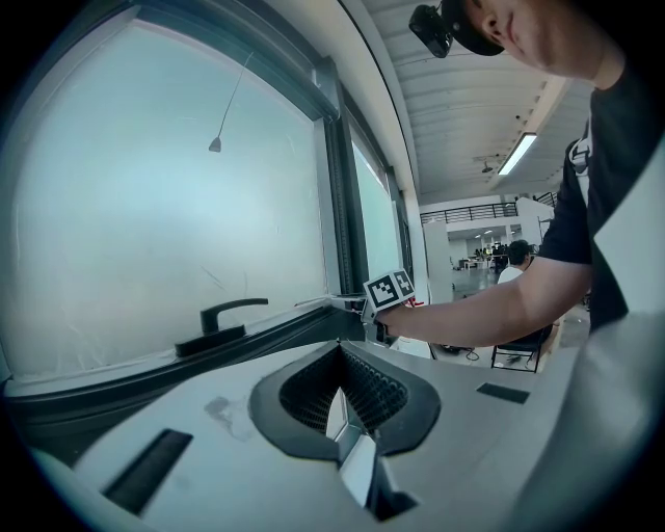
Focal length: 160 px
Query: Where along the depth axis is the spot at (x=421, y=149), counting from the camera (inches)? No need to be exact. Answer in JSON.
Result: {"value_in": 75}
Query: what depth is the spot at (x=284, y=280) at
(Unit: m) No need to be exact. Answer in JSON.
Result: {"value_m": 0.38}
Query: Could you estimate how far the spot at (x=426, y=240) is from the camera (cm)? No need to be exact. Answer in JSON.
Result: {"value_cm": 262}
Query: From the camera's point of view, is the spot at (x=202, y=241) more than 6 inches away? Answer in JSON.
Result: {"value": true}
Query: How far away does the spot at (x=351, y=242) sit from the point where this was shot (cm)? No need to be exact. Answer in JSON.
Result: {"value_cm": 54}
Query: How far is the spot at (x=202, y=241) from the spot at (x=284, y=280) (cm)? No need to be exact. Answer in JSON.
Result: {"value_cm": 21}
